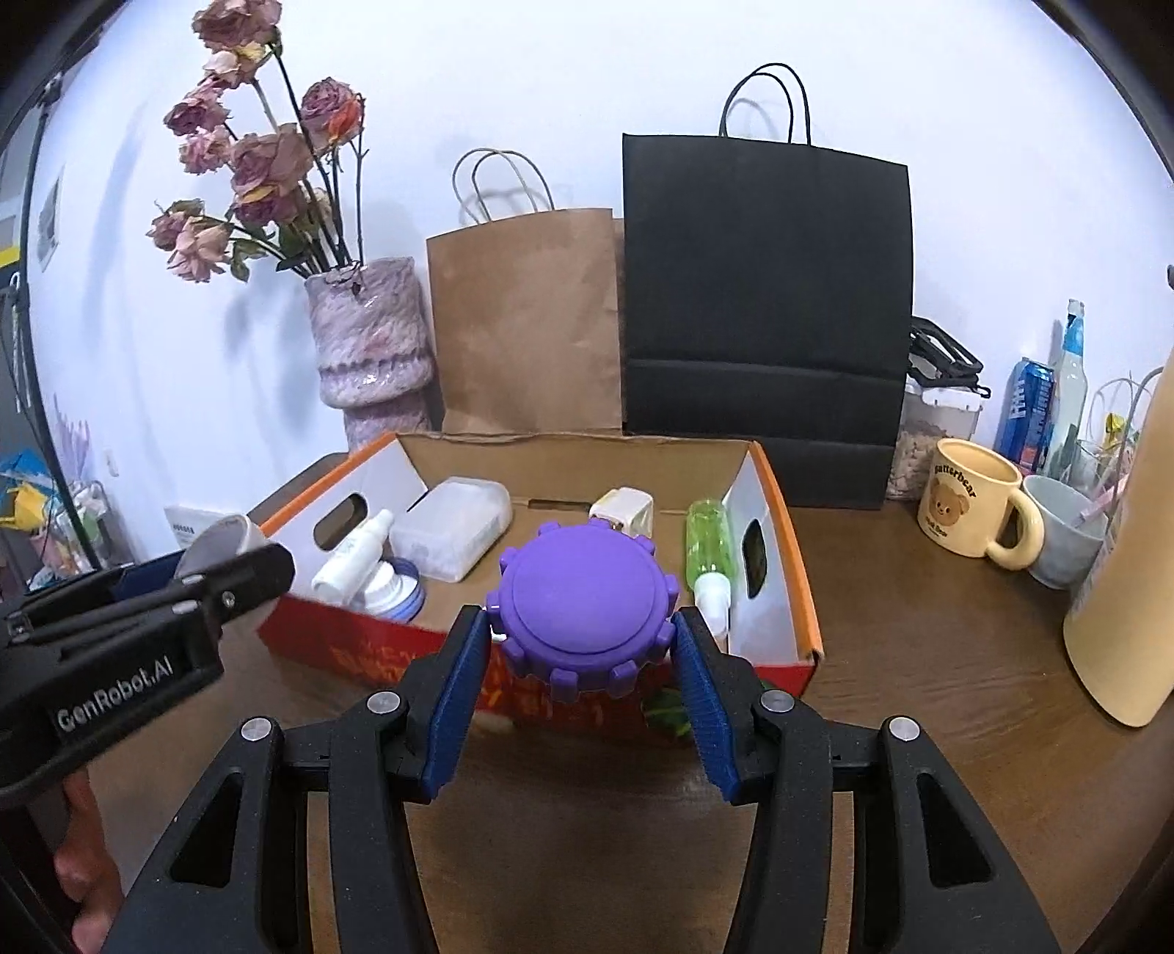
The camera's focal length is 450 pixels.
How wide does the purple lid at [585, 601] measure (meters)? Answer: 0.047
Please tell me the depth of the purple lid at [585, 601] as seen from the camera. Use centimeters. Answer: 11.4
